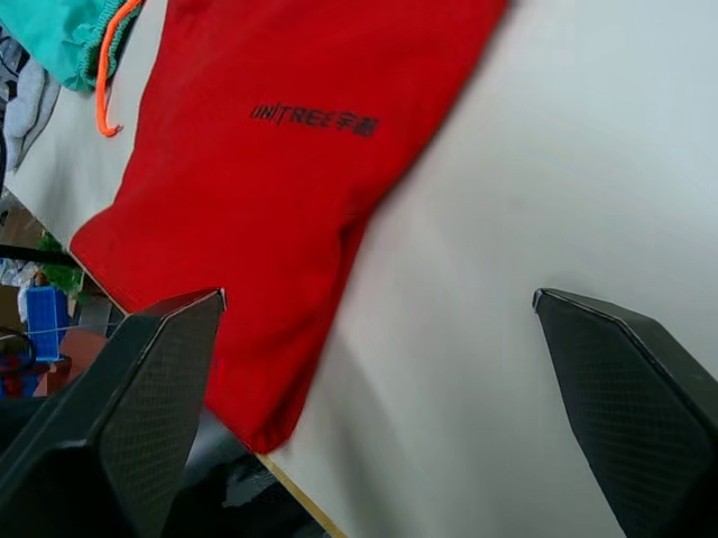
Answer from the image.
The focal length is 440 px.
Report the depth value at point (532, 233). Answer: 4.3 in
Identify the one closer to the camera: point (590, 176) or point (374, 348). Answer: Point (590, 176)
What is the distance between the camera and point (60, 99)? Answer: 18.8 in
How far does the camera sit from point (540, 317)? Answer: 4.0 in
